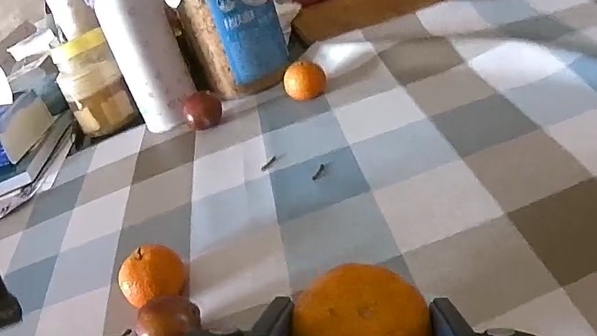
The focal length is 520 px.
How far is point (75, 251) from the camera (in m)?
0.36
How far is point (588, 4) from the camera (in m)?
0.50
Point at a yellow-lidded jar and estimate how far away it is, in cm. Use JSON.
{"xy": [91, 89], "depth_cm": 49.5}
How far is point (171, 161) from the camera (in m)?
0.44
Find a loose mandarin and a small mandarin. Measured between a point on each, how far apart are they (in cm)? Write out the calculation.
Loose mandarin: pixel (151, 273), depth: about 27.5 cm
Small mandarin: pixel (304, 79), depth: about 44.9 cm
Gap in the image plane: about 15.9 cm
Depth gap = 44.9 - 27.5 = 17.4 cm
Distance = sqrt(gap in the image plane^2 + depth gap^2) = sqrt(15.9^2 + 17.4^2) = 23.6 cm
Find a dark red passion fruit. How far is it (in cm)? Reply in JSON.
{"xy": [167, 321], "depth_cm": 23.9}
